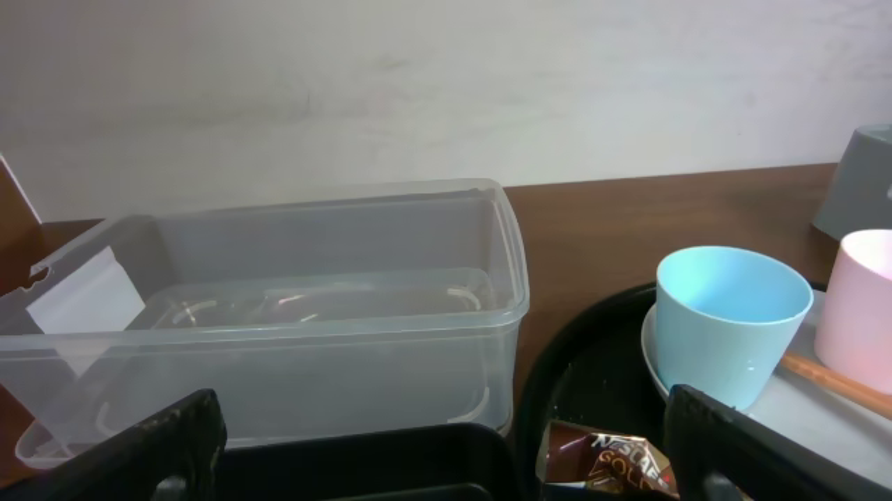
Measure how far the white plate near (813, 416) sits above or below the gripper's centerline in the wrist view. Give it in centimetres. Round it. Write numbers in words. -> down by fourteen centimetres
Does the small pink cup near (853, 341) lie on the left-hand or right-hand side of the gripper? -> right
How far ahead along the tool axis is the white plate from the TCP? Give it in centimetres. Round it. Write numbers in words. -> thirteen centimetres
does the gripper need to shift right to line up with the light-blue cup near (735, 298)
True or false? -> true
Does reaching the white plate mean moving the hand left or right? -> right
